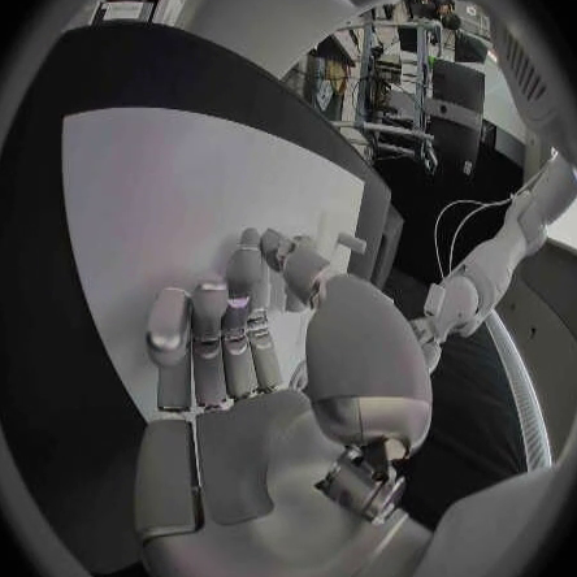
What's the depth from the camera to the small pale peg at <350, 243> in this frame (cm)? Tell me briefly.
Estimated at 25.2 cm.
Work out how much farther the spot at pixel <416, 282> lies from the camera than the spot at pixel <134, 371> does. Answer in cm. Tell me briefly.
About 226.7 cm.
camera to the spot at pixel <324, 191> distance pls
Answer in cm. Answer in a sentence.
The depth is 20.4 cm.
